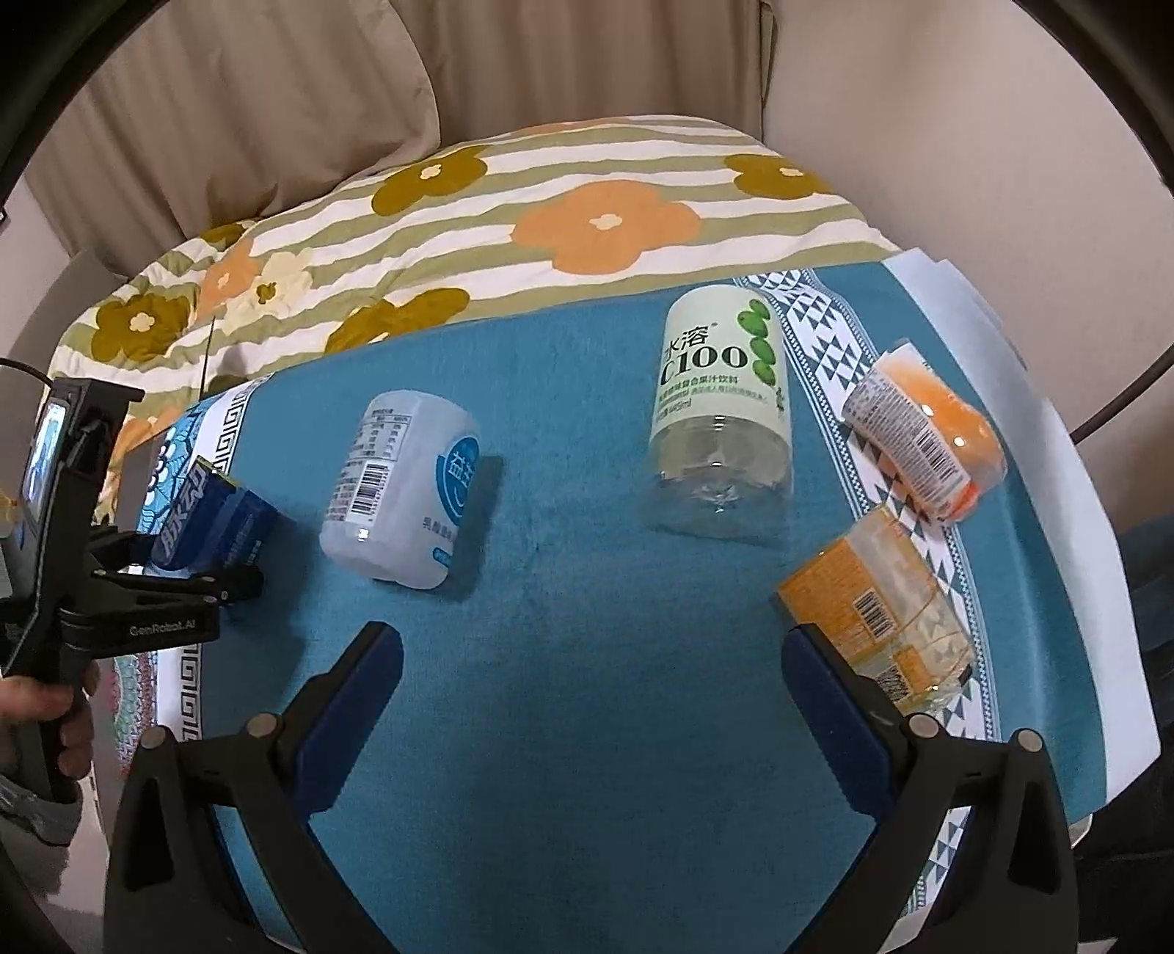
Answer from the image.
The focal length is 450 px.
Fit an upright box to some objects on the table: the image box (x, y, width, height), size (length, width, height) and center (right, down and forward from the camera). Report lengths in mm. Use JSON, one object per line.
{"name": "orange snack package", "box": [843, 342, 164, 179], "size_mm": [85, 54, 56], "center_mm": [170, -18, 185]}
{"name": "white plastic bottle", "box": [320, 391, 160, 198], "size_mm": [78, 49, 60], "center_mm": [-75, 11, 193]}
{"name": "white plastic bottle", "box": [648, 284, 144, 258], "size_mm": [103, 65, 62], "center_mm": [60, -31, 200]}

